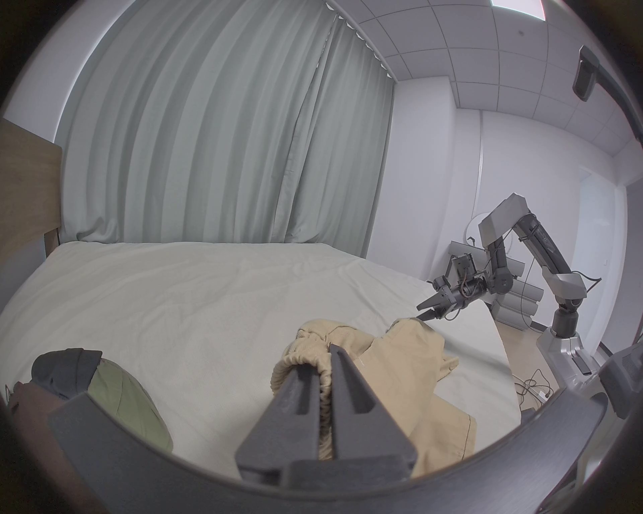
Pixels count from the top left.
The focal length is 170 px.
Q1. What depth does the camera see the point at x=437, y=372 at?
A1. 0.212 m

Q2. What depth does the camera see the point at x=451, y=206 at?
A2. 2.071 m

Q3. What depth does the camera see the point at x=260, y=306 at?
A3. 0.447 m

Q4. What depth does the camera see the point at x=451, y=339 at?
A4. 0.423 m

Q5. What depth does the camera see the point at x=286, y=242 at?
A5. 1.449 m

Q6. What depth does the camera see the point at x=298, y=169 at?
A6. 1.223 m

